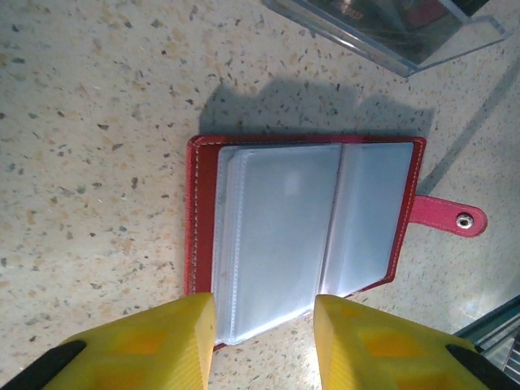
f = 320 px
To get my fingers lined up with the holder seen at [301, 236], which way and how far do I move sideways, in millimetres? Right 18 mm
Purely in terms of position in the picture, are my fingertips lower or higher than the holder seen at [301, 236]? Lower
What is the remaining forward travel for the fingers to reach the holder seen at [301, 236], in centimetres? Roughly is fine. 6 cm
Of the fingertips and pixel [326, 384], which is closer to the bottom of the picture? Pixel [326, 384]
